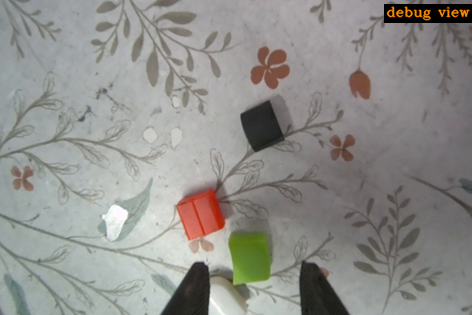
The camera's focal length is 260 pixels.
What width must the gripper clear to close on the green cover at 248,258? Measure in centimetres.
1.7 centimetres
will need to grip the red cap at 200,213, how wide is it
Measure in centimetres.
1.8 centimetres
